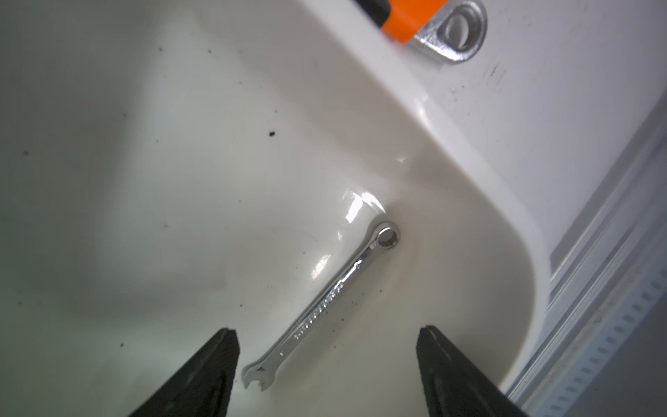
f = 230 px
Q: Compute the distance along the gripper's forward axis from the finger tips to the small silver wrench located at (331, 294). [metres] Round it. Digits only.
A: 0.03
